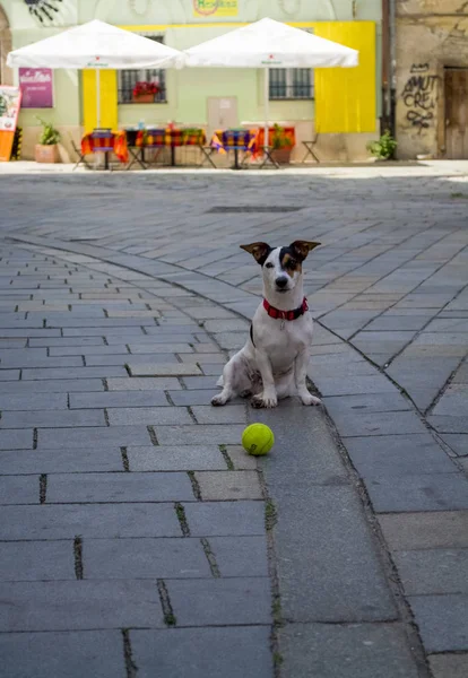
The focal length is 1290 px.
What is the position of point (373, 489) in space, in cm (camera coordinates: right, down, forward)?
(46, 49, 423)

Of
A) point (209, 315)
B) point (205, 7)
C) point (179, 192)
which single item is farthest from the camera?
point (205, 7)

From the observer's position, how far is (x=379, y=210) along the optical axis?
48.4ft

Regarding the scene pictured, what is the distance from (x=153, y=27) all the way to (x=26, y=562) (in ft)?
82.2

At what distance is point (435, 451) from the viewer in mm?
4668

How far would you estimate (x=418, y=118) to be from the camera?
27500mm

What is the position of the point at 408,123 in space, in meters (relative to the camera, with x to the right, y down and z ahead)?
(3.72, -4.59, 27.53)

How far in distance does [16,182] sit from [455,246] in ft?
37.4

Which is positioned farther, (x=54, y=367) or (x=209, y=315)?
(x=209, y=315)

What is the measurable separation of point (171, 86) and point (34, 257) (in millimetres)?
17436

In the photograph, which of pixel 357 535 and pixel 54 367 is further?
pixel 54 367

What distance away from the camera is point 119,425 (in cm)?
513

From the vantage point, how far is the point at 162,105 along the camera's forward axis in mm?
27828

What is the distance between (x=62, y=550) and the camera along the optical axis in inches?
143

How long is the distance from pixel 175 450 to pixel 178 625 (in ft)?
5.52

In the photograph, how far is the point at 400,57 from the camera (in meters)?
27.2

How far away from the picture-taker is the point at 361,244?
11328mm

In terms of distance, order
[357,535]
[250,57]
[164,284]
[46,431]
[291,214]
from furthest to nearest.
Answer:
[250,57] → [291,214] → [164,284] → [46,431] → [357,535]

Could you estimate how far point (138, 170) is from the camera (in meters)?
25.3

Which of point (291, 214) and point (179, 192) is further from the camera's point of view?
point (179, 192)

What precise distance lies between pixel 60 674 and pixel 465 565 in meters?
1.22

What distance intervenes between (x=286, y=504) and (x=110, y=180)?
58.6ft

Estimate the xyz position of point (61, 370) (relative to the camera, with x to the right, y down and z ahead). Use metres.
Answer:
(-0.83, 0.15, 6.22)
